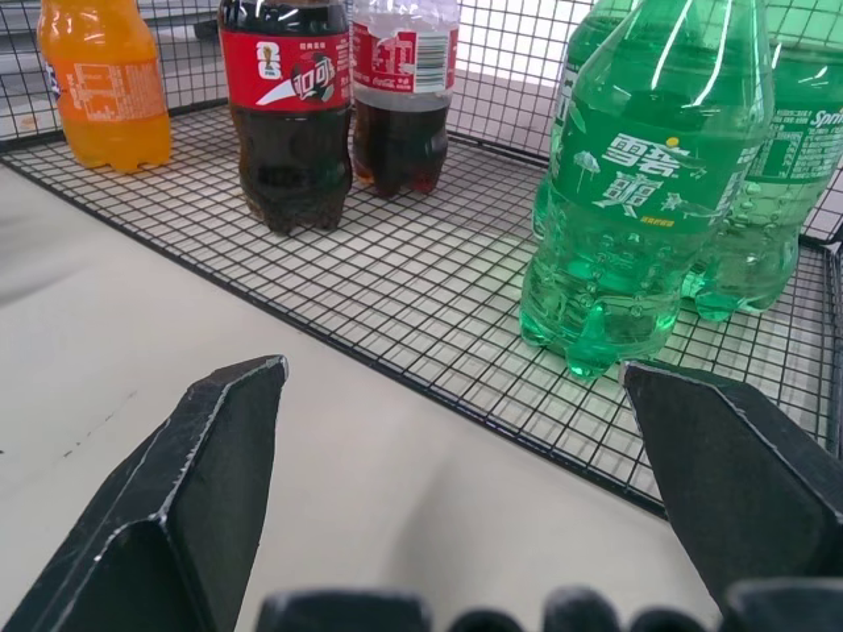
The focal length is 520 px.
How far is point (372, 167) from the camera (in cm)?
33.6
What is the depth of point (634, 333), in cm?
20.3
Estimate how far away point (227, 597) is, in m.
0.07
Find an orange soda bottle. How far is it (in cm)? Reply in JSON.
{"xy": [98, 46], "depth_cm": 29.2}
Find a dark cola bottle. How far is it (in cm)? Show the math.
Location: (285, 49)
Edge pixels: (232, 116), (349, 115)
Apparent span = sqrt((349 - 232)**2 + (116 - 115)**2) = 117 px
Physical span ~ 5.9 cm
Depth = focal length * physical span / apparent span = 520 * 5.9 / 117 = 26.2 cm
